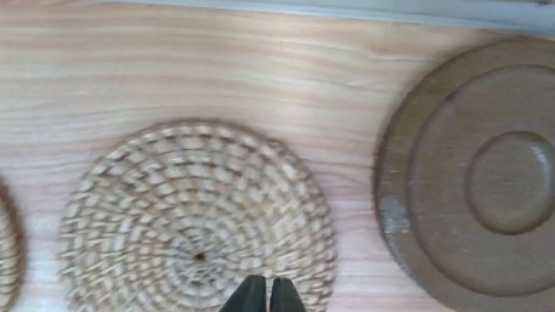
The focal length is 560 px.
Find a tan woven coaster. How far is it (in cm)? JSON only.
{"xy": [199, 205], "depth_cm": 21.0}
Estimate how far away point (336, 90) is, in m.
0.211
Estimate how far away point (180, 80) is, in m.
0.206
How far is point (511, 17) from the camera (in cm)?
18.6
